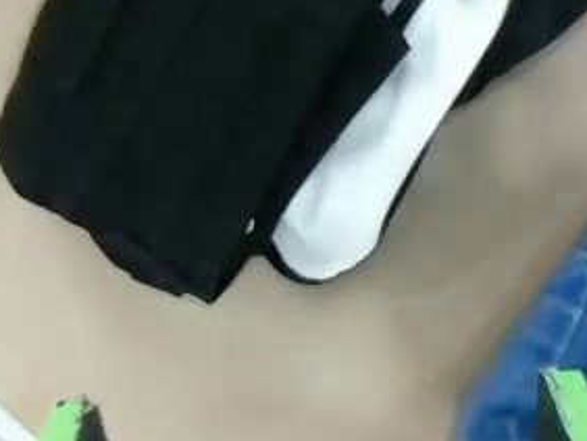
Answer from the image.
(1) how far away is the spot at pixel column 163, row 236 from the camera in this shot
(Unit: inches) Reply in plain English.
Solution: About 14.6 inches from the camera.
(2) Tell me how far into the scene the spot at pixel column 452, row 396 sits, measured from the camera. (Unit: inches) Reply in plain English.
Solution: I'd say 16.1 inches.
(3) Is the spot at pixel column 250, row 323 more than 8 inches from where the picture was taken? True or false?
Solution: True.
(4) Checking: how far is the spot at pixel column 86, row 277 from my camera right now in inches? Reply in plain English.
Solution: Roughly 17.8 inches.
